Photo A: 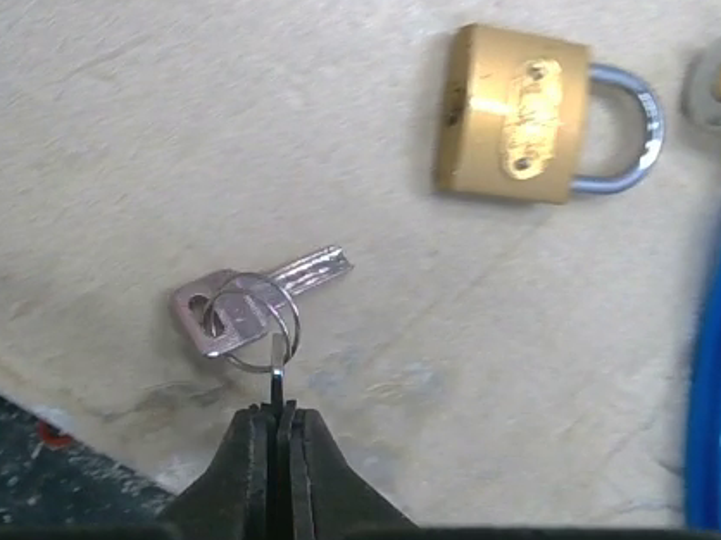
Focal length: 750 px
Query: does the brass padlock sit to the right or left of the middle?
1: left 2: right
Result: 2
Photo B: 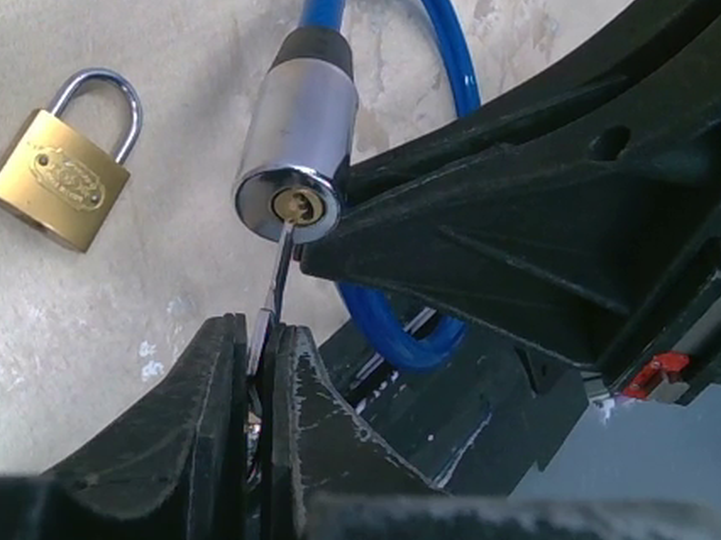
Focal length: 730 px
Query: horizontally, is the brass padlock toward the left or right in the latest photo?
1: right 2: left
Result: 2
